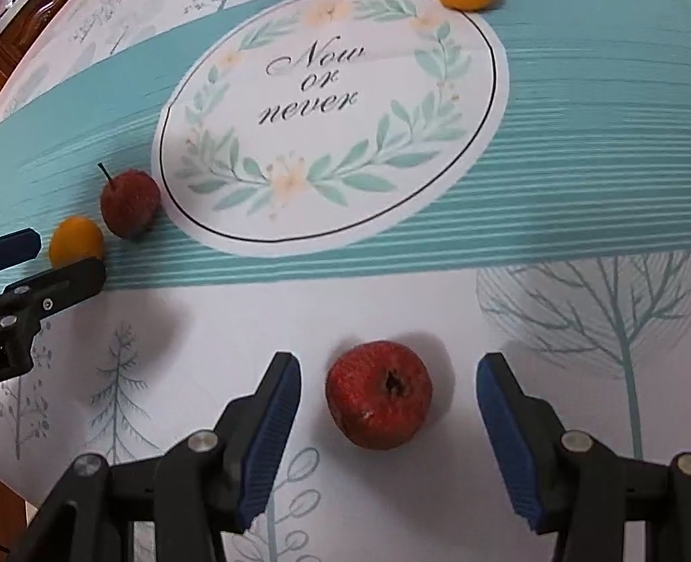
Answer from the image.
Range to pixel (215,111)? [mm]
It's 214 mm away.

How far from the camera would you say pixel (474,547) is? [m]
Maybe 0.11 m.

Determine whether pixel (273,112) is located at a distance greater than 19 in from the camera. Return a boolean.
false

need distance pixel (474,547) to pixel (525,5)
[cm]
roughly 27 cm

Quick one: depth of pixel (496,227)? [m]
About 0.15 m.

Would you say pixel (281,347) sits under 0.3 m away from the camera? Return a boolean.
true

